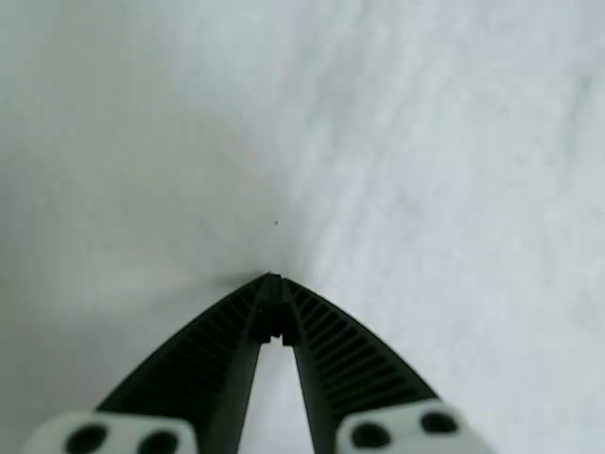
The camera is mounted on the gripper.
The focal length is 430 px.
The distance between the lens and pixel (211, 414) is 7.9 centimeters.
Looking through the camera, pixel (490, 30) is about 11.0 centimeters away.
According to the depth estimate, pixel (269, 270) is 12.7 centimeters from the camera.
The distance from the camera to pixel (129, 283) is 13.0 centimeters.
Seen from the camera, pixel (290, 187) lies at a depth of 12.1 centimeters.
